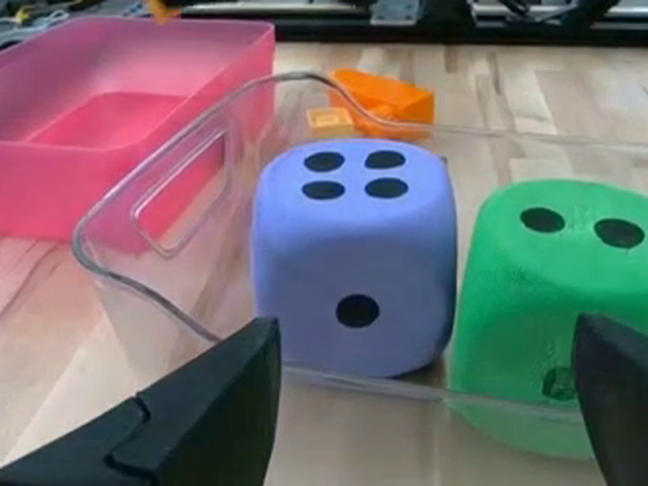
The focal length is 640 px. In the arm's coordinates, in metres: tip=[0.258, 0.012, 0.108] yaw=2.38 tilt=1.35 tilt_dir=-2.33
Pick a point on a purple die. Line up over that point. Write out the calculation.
Purple die: pixel (354, 217)
Spot straight below the gripper: below the image
Gap right in the image ~ -0.018 m
Gap up in the image ~ 0.116 m
Image right, in the arm's axes = (cos(yaw), sin(yaw)) = (cos(2.38), sin(2.38)) = (-0.724, 0.690)
Image up, in the arm's axes = (-sin(yaw), cos(yaw)) = (-0.690, -0.724)
Move = gap right * image right + gap up * image up = -0.018 * (-0.724, 0.690) + 0.116 * (-0.690, -0.724) = (-0.067, -0.096) m
New position = tip + move = (0.258, 0.012) + (-0.067, -0.096) = (0.191, -0.084) m
Length of the move = sqrt((-0.067)**2 + (-0.096)**2) = 0.117 m
Lined up before the move (within 0.02 m)? 0.117 >= 0.02, so no
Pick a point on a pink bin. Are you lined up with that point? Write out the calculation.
Pink bin: pixel (2, 147)
Spot straight below the gripper: below the image
Gap right in the image ~ -0.208 m
Gap up in the image ~ 0.220 m
Image right, in the arm's axes = (cos(yaw), sin(yaw)) = (cos(2.38), sin(2.38)) = (-0.724, 0.690)
Image up, in the arm's axes = (-sin(yaw), cos(yaw)) = (-0.690, -0.724)
Move = gap right * image right + gap up * image up = -0.208 * (-0.724, 0.690) + 0.220 * (-0.690, -0.724) = (-0.001, -0.303) m
New position = tip + move = (0.258, 0.012) + (-0.001, -0.303) = (0.257, -0.291) m
Length of the move = sqrt((-0.001)**2 + (-0.303)**2) = 0.303 m
Lined up (within 0.02 m)? 0.303 >= 0.02, so no
